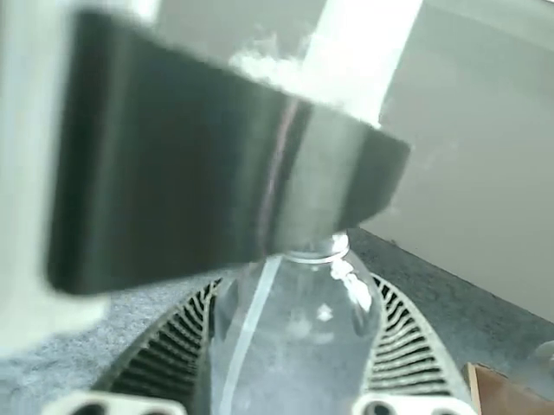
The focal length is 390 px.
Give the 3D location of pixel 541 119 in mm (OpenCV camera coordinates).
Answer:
(236, -82, 363)

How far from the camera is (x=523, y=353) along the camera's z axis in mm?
360

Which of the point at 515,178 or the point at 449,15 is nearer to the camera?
the point at 449,15

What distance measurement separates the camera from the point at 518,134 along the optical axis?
374 mm

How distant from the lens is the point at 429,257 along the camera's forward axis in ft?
1.47

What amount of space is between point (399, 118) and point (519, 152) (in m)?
0.12

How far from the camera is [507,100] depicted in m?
0.37

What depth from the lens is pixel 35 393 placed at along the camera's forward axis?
0.19 metres

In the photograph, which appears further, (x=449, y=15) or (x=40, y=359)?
(x=449, y=15)

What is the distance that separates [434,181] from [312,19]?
0.21 meters

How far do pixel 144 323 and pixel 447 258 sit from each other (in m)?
0.33

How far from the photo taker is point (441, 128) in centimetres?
39.9

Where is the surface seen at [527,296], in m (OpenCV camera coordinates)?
(0.260, 0.095, 0.424)

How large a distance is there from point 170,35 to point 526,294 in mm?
505

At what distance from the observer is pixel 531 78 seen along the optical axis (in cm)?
35.3

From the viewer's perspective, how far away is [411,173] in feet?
1.40

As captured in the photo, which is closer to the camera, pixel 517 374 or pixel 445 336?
pixel 517 374
